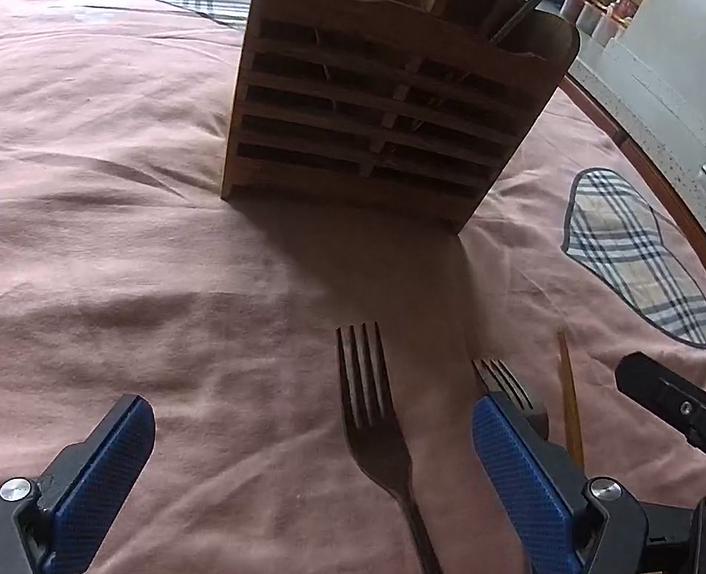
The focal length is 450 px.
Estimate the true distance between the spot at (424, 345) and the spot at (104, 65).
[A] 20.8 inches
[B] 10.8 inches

B

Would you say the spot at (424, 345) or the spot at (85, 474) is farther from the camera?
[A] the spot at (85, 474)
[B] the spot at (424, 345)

B

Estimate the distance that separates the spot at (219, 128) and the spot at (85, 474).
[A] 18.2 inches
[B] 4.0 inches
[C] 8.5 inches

C

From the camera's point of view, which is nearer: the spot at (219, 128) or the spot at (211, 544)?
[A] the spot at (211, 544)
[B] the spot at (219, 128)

A

